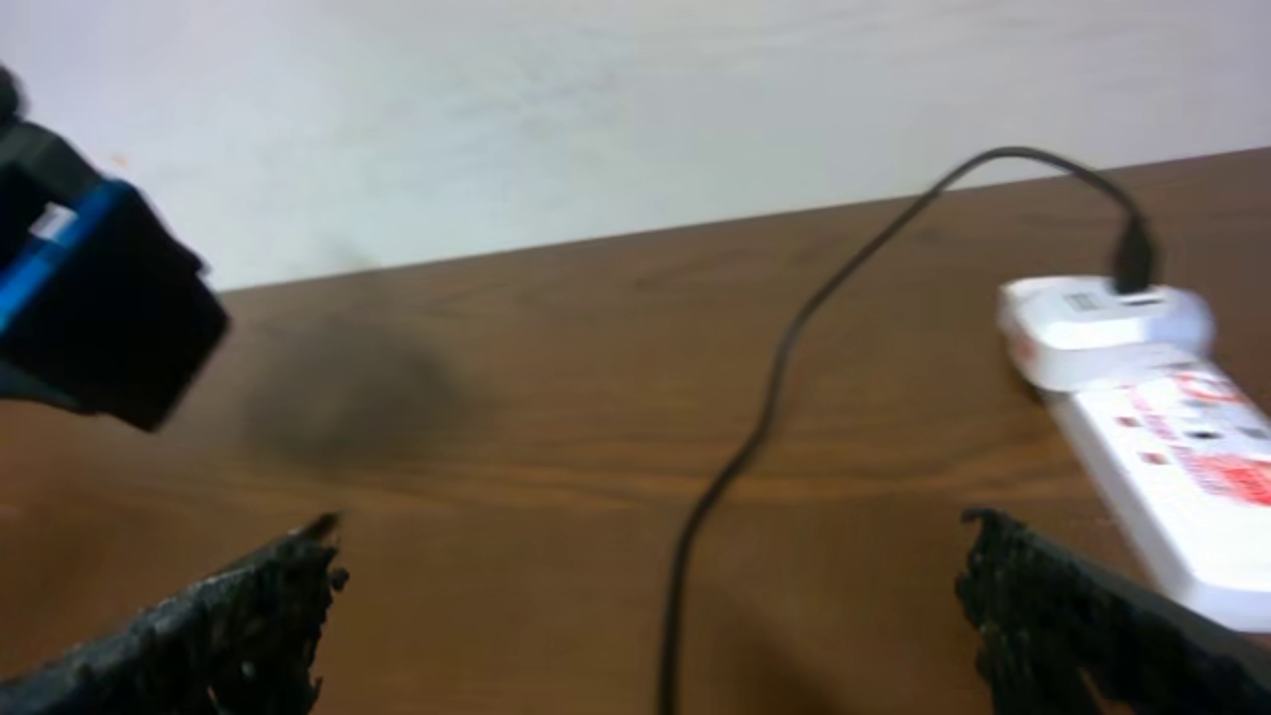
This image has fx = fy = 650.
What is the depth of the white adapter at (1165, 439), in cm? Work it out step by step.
True size ≈ 7.4 cm
Endpoints: (1098, 483), (1240, 392)
Size in the image = √((1240 - 1098)² + (483 - 392)²) = 169 px
Distance = focal length · true size / size in the image = 650 · 7.4 / 169 = 28.5 cm
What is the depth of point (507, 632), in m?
0.285
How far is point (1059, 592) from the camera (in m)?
0.073
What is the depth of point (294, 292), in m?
0.701
